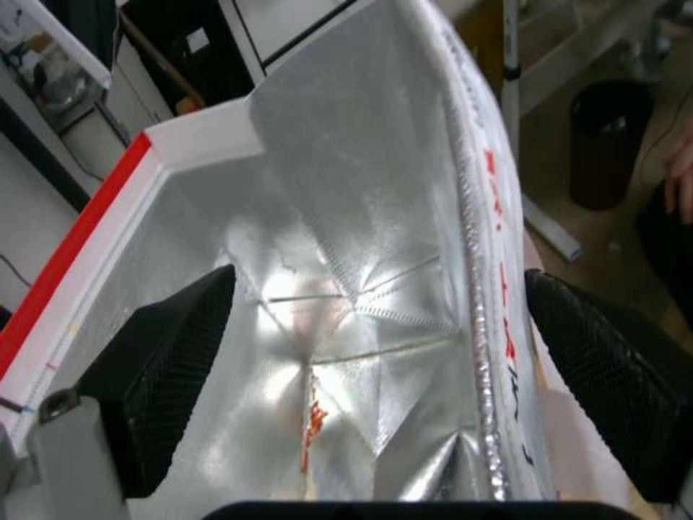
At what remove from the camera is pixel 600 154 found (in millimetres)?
1116

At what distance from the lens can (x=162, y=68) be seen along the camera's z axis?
85.79 inches

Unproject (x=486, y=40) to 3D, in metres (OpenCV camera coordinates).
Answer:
(0.635, -0.756, 1.574)

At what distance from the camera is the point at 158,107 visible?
213.7 centimetres

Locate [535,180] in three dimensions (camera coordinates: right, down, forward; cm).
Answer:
(75.6, -24.4, 139.0)

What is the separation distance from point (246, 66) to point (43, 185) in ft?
5.313

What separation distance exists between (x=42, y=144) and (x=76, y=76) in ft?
1.572

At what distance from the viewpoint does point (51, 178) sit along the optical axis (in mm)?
1035

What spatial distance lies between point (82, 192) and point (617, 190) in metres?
1.767

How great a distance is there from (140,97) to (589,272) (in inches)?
85.87

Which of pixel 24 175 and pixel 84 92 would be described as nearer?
pixel 24 175

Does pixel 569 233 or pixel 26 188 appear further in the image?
pixel 569 233

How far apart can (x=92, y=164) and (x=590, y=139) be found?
5.872 ft

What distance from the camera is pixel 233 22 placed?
89.92 inches

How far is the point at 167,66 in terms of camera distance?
2183 millimetres

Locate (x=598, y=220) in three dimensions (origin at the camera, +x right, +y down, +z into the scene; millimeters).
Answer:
(883, -110, 1212)

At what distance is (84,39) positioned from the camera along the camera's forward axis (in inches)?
32.45

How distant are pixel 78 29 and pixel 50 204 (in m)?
0.470

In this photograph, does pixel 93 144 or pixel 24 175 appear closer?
pixel 24 175

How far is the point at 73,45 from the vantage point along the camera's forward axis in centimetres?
81.0

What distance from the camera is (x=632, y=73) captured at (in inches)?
51.83
